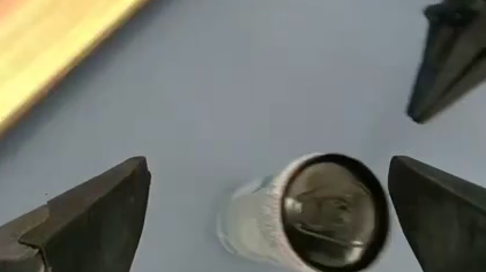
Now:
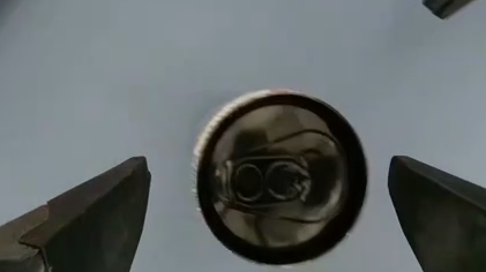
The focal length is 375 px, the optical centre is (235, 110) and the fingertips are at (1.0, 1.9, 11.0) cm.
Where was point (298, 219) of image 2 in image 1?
[346, 246]
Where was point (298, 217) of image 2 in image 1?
[346, 245]
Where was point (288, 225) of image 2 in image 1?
[339, 250]
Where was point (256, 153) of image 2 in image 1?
[315, 194]
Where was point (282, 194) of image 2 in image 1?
[334, 223]
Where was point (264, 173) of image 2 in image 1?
[323, 210]
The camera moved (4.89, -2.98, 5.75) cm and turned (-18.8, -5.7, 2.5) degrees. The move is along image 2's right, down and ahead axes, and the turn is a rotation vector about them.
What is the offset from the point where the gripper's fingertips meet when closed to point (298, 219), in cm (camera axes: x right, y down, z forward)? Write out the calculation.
Match in image 1: (346, 246)
Lens distortion: small
Corrected for the turn = (346, 246) rotated by (18.8, 5.7, -2.5) degrees = (383, 114)
Parallax in y = 114 - 219 = -105 px
Pixels from centre = 114 - 110 = 4 px
Depth = (focal length * move down - pixels from centre * move ahead) / parallax = (375 * (-2.98) - 4 * 5.75) / (-105) = (-1117.5 - 23) / (-105) = -1140.5 / (-105) = 10.9 cm
Right of the camera = (x - centre x) * depth / focal length = (298 - 235) * 10.9 / 375 = 1.8 cm
Down from the camera = (y - centre y) * depth / focal length = (219 - 110) * 10.9 / 375 = 3.2 cm
From the fingertips = (right, down, depth) - fingertips = (1.8, 3.2, 10.9) - (1.0, 1.9, 11.0) = (0.8, 1.3, -0.1) cm
Would closing now pinch that exact spot? maybe
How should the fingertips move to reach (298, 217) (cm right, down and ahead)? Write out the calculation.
Match in image 1: (346, 245)
Lens distortion: small
Corrected for the turn = (346, 245) rotated by (18.8, 5.7, -2.5) degrees = (383, 113)
Parallax in y = 113 - 217 = -104 px
Pixels from centre = 113 - 110 = 3 px
Depth = (focal length * move down - pixels from centre * move ahead) / parallax = (375 * (-2.98) - 3 * 5.75) / (-104) = (-1117.5 - 17.25) / (-104) = -1134.75 / (-104) = 10.9 cm
Right of the camera = (x - centre x) * depth / focal length = (298 - 235) * 10.9 / 375 = 1.8 cm
Down from the camera = (y - centre y) * depth / focal length = (217 - 110) * 10.9 / 375 = 3.1 cm
From the fingertips = (right, down, depth) - fingertips = (1.8, 3.1, 10.9) - (1.0, 1.9, 11.0) = (0.8, 1.2, -0.1) cm
Would closing now pinch that exact spot? maybe
